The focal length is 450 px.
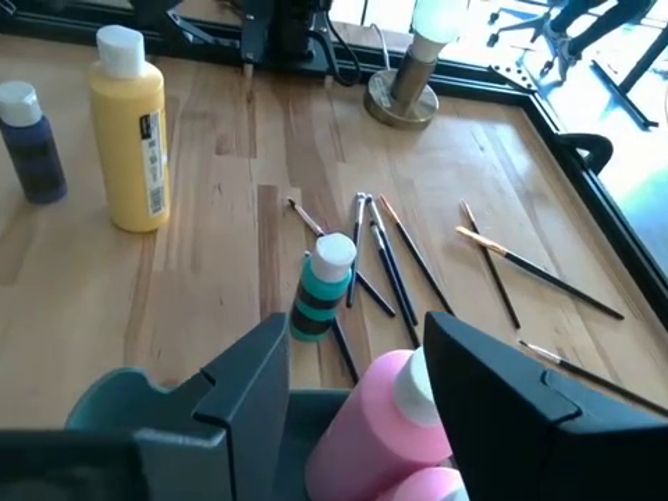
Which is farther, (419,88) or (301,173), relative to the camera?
(419,88)

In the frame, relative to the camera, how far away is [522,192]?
21.70 inches

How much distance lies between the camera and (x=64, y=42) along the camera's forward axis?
53.1cm

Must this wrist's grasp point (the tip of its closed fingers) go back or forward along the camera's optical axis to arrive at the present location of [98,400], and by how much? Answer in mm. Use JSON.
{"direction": "forward", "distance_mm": 114}

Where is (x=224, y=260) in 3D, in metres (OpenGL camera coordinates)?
(-0.094, -0.009, -0.386)

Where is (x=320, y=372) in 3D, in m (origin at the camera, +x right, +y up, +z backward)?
(-0.010, -0.092, -0.343)

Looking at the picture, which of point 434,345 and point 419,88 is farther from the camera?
point 419,88

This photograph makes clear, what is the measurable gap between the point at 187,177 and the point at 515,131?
0.459m

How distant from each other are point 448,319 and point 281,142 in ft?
1.432

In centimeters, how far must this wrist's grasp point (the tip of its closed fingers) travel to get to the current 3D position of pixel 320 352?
25.2

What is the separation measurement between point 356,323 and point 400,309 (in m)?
0.044

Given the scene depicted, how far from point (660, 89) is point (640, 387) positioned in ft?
11.717

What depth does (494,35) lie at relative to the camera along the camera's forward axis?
119.11 inches

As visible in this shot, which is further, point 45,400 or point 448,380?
point 45,400

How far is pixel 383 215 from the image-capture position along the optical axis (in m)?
0.469

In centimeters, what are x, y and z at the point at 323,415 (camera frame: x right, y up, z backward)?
(-0.7, -10.7, -29.2)

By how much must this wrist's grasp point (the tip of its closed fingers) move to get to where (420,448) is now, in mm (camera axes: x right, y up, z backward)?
(27, -60, -70)

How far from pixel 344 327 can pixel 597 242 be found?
13.27 inches

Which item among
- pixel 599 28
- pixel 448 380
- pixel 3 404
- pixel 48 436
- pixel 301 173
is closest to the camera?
pixel 48 436

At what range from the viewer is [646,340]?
0.442 metres

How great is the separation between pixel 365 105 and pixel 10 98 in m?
0.396

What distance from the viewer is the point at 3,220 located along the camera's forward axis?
0.360m

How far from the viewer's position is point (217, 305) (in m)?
0.358

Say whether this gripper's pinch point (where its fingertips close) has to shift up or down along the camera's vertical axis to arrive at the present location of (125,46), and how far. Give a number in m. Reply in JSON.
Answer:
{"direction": "up", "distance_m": 0.145}

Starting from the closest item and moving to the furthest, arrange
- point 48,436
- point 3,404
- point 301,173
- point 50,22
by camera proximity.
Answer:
point 48,436, point 3,404, point 301,173, point 50,22

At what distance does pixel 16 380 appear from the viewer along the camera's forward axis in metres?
0.288

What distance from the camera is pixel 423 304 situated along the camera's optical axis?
1.334 feet
